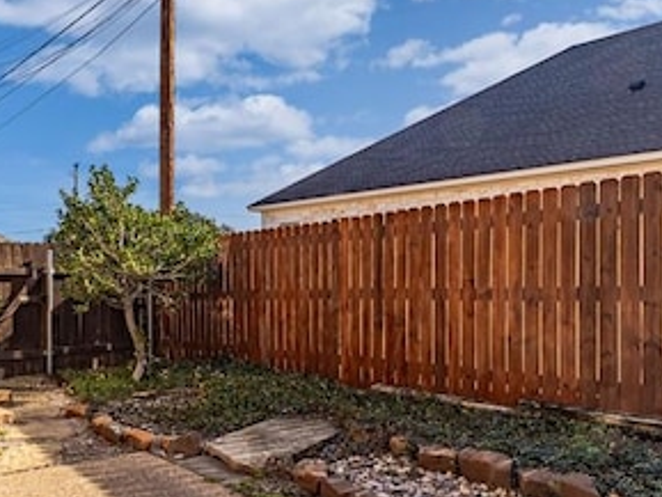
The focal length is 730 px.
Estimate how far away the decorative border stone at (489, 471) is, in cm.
410.5
